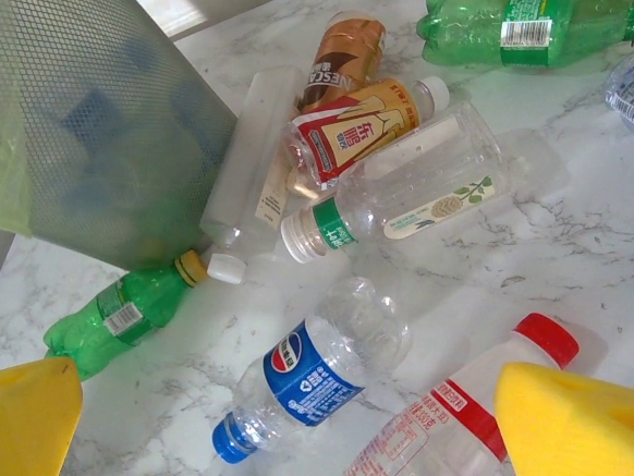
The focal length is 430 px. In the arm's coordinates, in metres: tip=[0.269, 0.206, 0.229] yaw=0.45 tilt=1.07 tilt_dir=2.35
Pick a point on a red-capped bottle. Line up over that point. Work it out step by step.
Red-capped bottle: at (460, 411)
Going straight down, the gripper lands at: (457, 438)
Gap right in the picture ≈ 0.004 m
Gap up in the picture ≈ 0.013 m
Picture right, in the arm's axes = (cos(yaw), sin(yaw)) = (cos(0.45), sin(0.45)) = (0.900, 0.435)
Picture up, in the arm's axes = (-sin(yaw), cos(yaw)) = (-0.435, 0.900)
Move = gap right * picture right + gap up * picture up = 0.004 * (0.900, 0.435) + 0.013 * (-0.435, 0.900) = (-0.002, 0.013) m
Goal = tip + move = (0.269, 0.206) + (-0.002, 0.013) = (0.267, 0.219) m
Distance to move = sqrt((-0.002)^2 + 0.013^2) = 0.013 m
Lined up before moving (within 0.02 m)? 0.013 < 0.02, so yes
